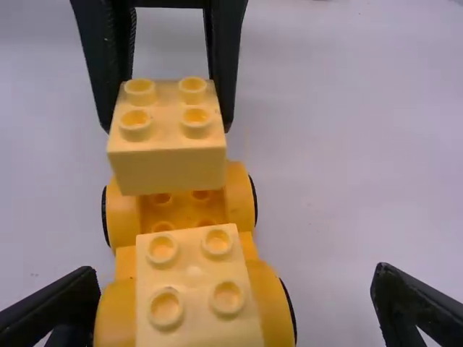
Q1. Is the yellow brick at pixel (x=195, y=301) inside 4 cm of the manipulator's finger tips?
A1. Yes

